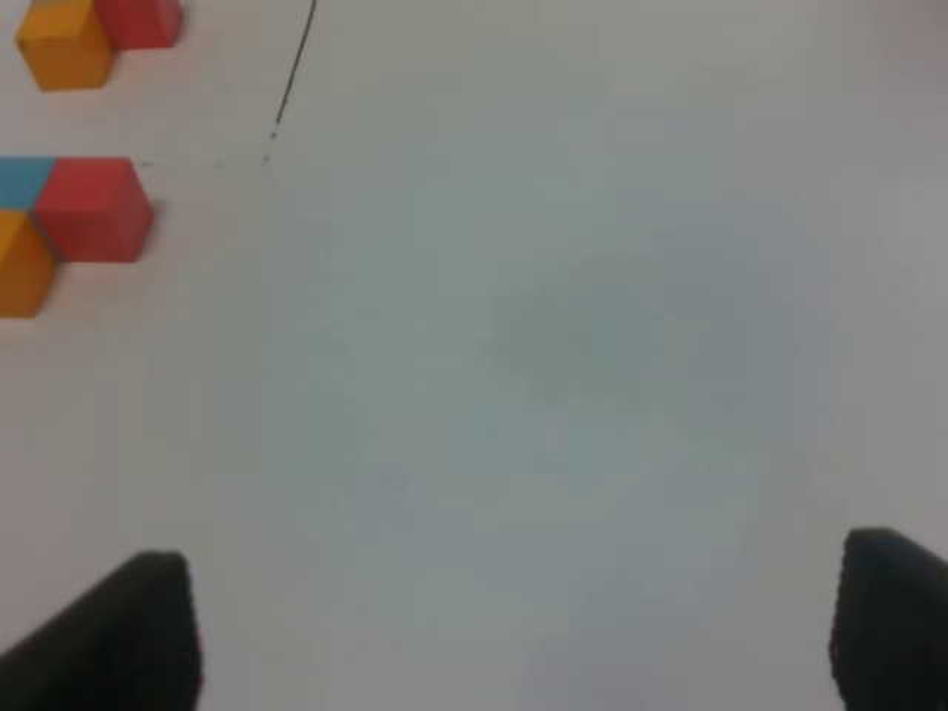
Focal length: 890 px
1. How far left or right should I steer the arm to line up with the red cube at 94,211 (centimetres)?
Seen from the wrist camera, the red cube at 94,211 is offset from the fingertips by 18cm left.
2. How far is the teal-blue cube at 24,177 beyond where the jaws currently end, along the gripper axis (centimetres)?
The axial distance from the jaws to the teal-blue cube at 24,177 is 34cm.
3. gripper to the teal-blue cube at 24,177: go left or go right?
Compared with the jaws, the teal-blue cube at 24,177 is off to the left.
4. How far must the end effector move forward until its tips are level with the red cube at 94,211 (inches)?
Only counting the approach direction, the red cube at 94,211 is forward of the fingertip plane by 12in.
